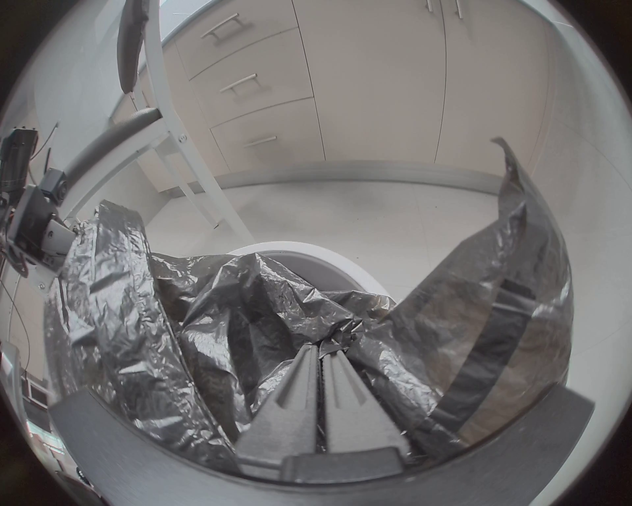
> Now find how far the spot at pixel [196, 126] is from the spot at pixel [331, 179].
(A) 63.7 centimeters
(B) 100.8 centimeters
(C) 40.2 centimeters
(D) 25.4 centimeters
A
> Give me the depth of the spot at pixel [189, 150].
(A) 5.0 centimeters
(B) 48.1 centimeters
(C) 10.6 centimeters
(D) 22.6 centimeters
D
> How far off is the spot at pixel [351, 186] from the spot at pixel [234, 186]?
(A) 103.6 centimeters
(B) 63.4 centimeters
(C) 276.4 centimeters
(D) 169.2 centimeters
B
> From where this photo was taken, how far away is the spot at pixel [355, 100]?
(A) 38.3 centimeters
(B) 18.9 centimeters
A
> From where the camera is, is the spot at pixel [301, 186] the more distant one compared to the spot at pixel [234, 186]?
(A) Yes
(B) No
B
